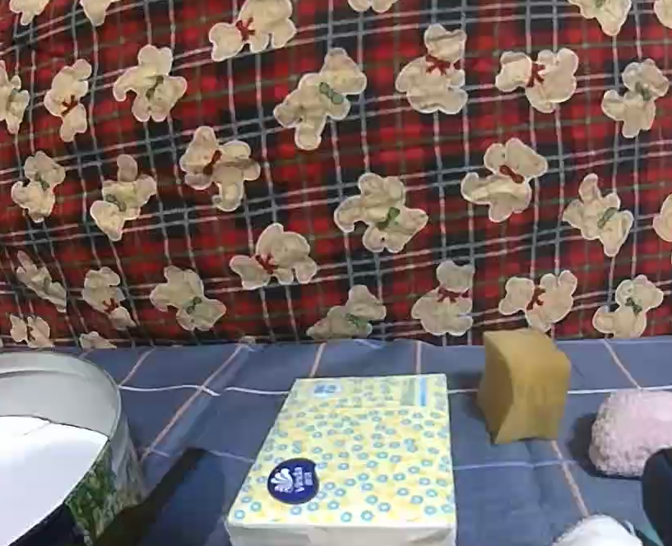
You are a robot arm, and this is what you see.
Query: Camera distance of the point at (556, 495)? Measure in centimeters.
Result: 23.8cm
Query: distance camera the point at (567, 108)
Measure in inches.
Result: 15.3in
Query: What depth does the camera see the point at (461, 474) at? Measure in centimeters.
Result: 27.0cm
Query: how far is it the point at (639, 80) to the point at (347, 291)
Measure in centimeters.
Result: 33.4cm
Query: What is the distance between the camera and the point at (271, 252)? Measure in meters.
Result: 0.449m
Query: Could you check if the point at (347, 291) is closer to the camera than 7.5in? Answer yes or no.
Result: no
